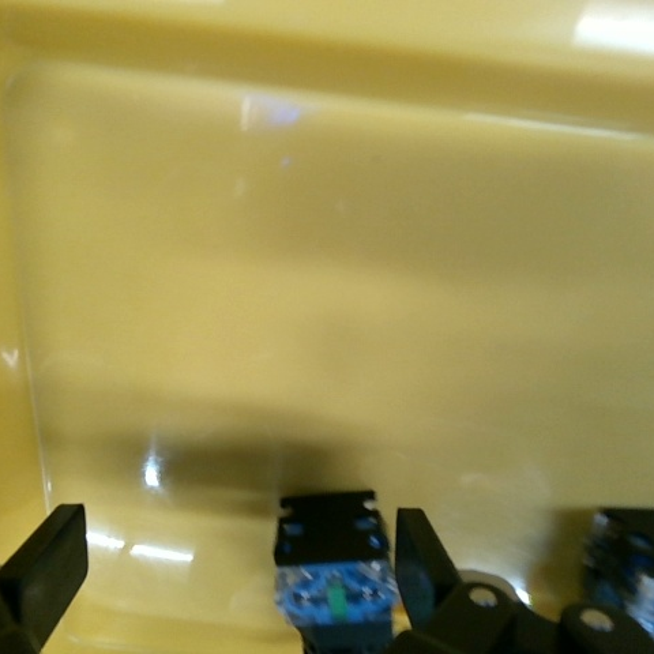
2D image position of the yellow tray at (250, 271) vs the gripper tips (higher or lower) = higher
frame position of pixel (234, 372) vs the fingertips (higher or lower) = higher
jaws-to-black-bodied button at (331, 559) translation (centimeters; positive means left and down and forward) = -2.5, +0.6, -1.2
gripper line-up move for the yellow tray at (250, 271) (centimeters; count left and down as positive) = -0.2, -7.7
